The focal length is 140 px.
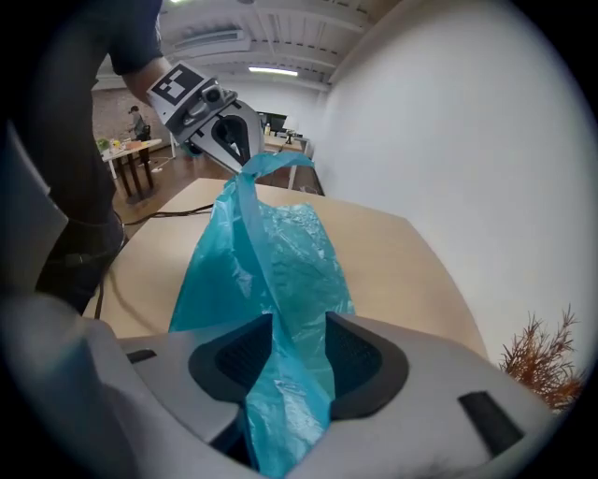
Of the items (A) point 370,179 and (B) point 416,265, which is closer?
(B) point 416,265

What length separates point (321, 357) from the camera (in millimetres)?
165

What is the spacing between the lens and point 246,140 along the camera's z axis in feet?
0.477

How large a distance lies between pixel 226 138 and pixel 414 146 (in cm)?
98.1

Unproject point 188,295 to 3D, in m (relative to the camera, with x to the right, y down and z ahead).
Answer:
(-0.180, 0.086, 0.183)

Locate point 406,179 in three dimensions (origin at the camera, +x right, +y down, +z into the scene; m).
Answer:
(0.631, -0.368, 0.670)

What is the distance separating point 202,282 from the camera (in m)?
0.206

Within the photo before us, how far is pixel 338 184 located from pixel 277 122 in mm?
3970

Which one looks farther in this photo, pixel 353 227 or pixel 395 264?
pixel 353 227

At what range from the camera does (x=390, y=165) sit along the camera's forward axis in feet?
2.672

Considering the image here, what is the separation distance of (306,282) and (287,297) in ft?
0.159

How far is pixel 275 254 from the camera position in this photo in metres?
0.286

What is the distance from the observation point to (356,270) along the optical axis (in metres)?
0.304

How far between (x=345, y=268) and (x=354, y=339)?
241 mm

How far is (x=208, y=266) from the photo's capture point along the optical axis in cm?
22.8

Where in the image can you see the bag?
[272, 254]

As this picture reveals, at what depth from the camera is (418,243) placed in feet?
1.577

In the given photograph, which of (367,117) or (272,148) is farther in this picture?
(272,148)
